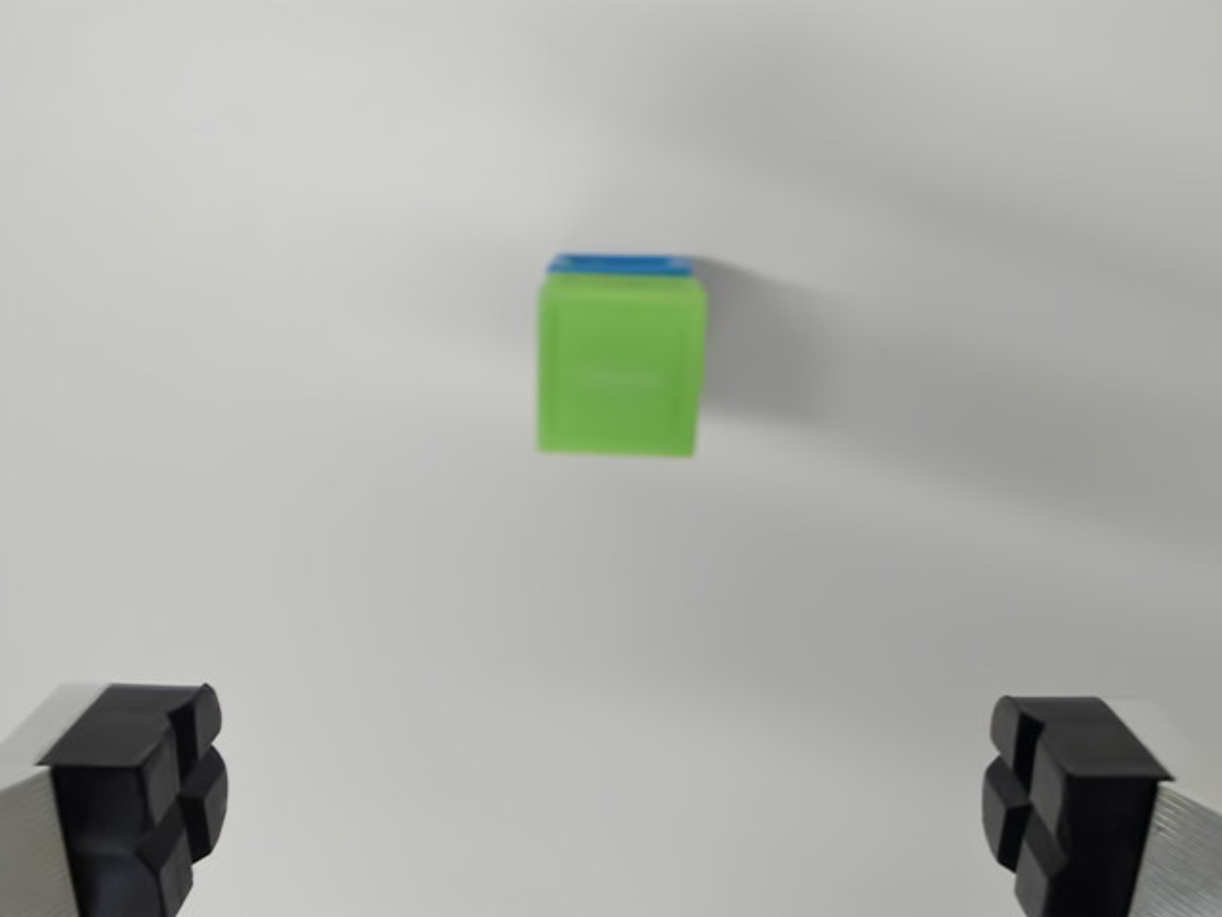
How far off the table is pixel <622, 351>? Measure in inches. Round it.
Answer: 4
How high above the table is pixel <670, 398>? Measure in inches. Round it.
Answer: 4
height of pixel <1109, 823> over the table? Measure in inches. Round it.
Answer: 13
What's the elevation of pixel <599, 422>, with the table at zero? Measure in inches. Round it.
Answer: 4
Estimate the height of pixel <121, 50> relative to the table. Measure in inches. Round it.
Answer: 0
